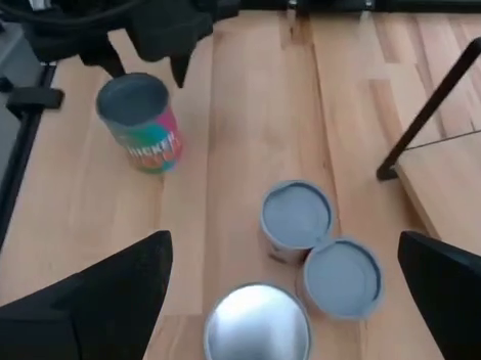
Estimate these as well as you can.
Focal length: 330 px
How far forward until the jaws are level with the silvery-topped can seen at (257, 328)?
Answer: 6.8 cm
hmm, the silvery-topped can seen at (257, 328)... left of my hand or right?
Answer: left
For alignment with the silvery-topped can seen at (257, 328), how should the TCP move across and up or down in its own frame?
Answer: left 1.2 cm and down 10.1 cm
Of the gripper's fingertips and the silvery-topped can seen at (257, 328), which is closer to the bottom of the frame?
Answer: the silvery-topped can seen at (257, 328)
